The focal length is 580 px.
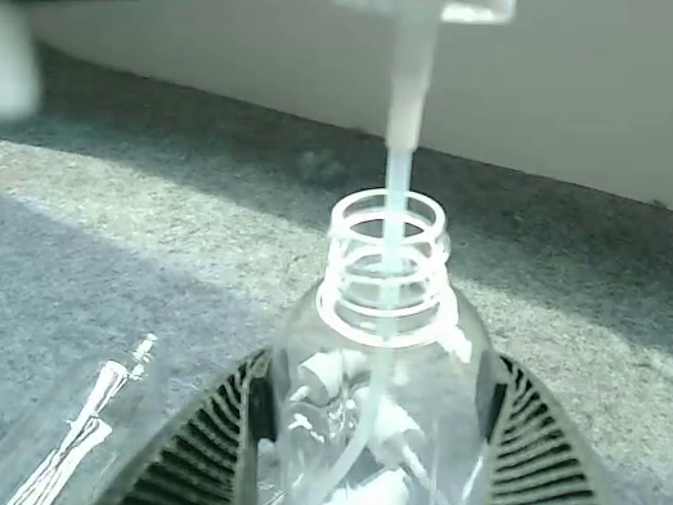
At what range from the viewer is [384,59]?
470mm

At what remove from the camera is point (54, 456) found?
0.250 meters

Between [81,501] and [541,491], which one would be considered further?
[81,501]

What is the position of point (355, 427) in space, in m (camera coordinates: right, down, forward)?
(0.004, 0.035, 0.116)

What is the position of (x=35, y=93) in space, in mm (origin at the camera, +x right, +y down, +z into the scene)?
(-282, -149, 567)

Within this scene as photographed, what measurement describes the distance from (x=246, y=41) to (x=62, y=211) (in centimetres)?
22.9

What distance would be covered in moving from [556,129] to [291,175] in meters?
0.204

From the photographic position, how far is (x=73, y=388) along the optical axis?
27.9 centimetres

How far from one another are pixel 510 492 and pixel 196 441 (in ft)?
0.167

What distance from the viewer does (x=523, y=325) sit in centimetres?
31.4

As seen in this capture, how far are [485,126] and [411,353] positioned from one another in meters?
0.377

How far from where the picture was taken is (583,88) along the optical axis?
404mm

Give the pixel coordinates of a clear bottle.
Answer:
[381,369]

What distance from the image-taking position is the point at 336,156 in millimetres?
472

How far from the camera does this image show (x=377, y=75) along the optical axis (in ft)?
1.573

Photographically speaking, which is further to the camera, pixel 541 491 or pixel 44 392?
pixel 44 392

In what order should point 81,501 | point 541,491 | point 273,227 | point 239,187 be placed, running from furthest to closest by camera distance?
point 239,187 > point 273,227 > point 81,501 > point 541,491

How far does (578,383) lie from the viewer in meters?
0.281
